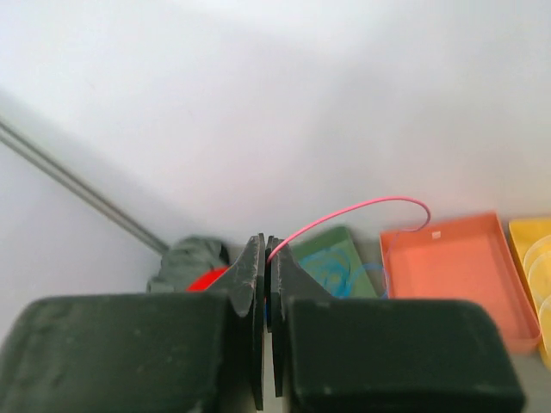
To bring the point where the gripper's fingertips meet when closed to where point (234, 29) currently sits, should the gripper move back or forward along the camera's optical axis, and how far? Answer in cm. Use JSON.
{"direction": "forward", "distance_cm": 22.5}

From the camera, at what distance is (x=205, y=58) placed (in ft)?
1.361

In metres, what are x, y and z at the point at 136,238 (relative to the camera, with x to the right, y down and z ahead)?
(-0.359, 0.084, 0.861)

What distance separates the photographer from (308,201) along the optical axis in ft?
2.018

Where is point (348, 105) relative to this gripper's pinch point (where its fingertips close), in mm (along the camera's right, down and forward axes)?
(93, -145, 274)

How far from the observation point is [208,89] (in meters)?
0.453

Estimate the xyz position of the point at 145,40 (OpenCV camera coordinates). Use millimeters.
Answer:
(-161, -204, 410)

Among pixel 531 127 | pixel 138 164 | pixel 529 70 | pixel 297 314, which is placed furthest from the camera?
pixel 138 164

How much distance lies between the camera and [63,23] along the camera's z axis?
41.8 cm

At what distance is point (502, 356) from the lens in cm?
3.1

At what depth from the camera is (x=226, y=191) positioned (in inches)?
25.51

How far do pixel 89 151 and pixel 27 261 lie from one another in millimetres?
243

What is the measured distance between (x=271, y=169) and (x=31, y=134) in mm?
467

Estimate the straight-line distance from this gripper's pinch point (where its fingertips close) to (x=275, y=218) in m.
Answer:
0.541

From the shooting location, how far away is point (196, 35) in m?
0.391

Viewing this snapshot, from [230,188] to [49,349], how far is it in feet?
1.998

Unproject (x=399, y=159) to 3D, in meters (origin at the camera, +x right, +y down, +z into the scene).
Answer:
(0.174, -0.066, 0.480)

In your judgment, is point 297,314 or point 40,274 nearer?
point 297,314

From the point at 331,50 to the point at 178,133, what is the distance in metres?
0.283

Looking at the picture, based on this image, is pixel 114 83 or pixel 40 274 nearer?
pixel 114 83

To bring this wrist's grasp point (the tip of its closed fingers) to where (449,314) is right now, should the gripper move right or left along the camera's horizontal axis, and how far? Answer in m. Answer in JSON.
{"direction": "right", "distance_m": 0.020}

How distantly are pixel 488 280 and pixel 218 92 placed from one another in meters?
0.501

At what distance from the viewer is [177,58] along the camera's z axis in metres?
0.424

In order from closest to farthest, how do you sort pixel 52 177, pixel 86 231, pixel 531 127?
pixel 531 127
pixel 52 177
pixel 86 231

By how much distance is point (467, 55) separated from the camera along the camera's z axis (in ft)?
1.117

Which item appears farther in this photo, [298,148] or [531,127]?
[298,148]

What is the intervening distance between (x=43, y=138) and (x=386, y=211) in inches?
25.67
